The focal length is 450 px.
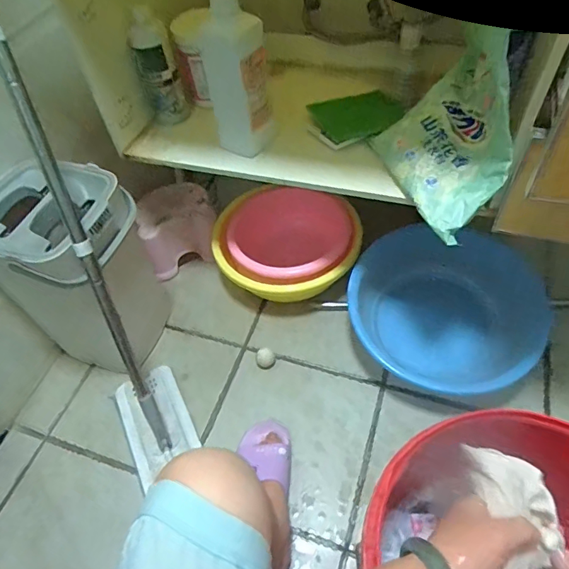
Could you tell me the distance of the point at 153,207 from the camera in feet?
3.350

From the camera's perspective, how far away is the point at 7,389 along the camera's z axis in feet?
2.892

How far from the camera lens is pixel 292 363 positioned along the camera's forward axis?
0.932m

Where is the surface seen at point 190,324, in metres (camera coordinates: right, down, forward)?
(-0.213, 0.091, 1.014)

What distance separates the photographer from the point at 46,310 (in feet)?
2.639

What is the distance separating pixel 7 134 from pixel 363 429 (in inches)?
35.40

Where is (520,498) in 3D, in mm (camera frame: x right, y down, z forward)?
(197, 179, 373)

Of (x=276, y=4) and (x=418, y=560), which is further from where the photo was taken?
(x=276, y=4)

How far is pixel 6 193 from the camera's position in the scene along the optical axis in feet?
2.484

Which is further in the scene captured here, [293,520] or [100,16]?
[293,520]

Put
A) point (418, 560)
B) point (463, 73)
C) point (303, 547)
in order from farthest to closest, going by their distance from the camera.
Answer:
point (303, 547) → point (463, 73) → point (418, 560)

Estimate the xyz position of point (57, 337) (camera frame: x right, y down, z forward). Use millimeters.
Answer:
(-443, 104, 871)

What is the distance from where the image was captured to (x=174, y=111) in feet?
2.713

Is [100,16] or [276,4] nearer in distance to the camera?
[100,16]

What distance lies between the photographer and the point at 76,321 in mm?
850

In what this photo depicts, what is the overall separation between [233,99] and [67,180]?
309 millimetres

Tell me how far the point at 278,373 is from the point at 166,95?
0.578 m

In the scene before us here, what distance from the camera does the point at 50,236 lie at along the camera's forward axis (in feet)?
2.370

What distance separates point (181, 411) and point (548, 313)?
73.3 cm

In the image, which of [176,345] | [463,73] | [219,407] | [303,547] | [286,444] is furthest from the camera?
[176,345]

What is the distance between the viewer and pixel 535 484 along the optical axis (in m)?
0.374

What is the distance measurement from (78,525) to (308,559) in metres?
0.419

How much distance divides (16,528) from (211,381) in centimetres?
41.7
